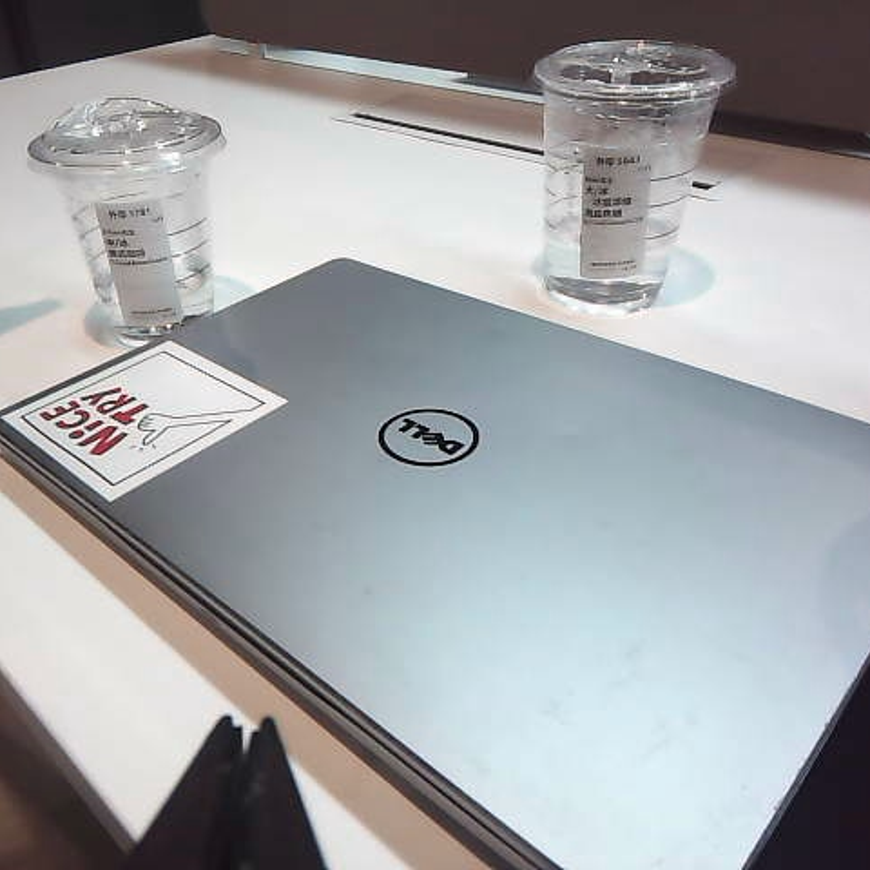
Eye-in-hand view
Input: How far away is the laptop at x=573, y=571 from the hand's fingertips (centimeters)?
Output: I estimate 18.9 centimeters.
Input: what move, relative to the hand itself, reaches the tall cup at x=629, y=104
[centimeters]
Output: Move the gripper 14.2 centimeters right, 1.1 centimeters up and 34.8 centimeters forward.
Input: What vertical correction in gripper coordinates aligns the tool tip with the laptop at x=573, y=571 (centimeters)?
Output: For the arm to point straight at the laptop at x=573, y=571, its up/down shift in the tool frame is 9.4 centimeters down.
